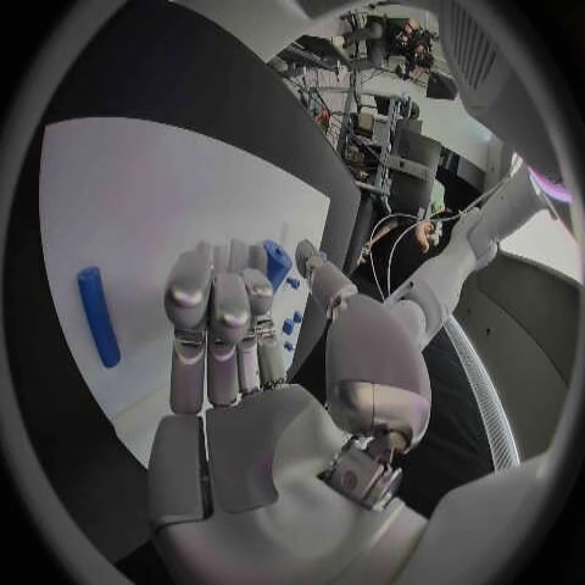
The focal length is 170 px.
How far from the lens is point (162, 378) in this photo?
4.69 inches

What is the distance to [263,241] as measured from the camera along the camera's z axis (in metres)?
0.183

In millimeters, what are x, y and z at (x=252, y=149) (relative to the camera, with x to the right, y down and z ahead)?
(-33, -106, 128)

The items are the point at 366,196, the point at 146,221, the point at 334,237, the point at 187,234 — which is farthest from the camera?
the point at 366,196

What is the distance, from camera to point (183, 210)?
0.319 feet

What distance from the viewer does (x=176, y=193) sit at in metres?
0.088

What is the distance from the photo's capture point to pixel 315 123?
184mm

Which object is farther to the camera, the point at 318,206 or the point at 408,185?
the point at 408,185

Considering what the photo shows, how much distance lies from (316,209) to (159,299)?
260 millimetres

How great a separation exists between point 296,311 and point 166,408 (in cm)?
27.9

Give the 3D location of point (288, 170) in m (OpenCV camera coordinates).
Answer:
(0.000, -0.120, 0.181)

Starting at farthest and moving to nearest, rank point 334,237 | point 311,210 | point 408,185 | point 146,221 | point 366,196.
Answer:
point 366,196, point 408,185, point 334,237, point 311,210, point 146,221

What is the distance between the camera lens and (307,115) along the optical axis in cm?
16.6

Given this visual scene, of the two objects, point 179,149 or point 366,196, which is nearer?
point 179,149

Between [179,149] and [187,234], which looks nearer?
[179,149]

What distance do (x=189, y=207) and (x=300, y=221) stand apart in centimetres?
17.2

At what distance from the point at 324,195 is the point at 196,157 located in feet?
0.824

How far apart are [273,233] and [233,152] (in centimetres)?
9.3

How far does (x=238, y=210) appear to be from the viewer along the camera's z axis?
0.140 metres

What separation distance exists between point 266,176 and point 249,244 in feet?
0.199

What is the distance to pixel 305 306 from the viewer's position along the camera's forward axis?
1.331ft

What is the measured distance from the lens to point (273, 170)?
0.159 metres

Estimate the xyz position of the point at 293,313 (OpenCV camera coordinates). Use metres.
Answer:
(0.010, 0.037, 0.339)
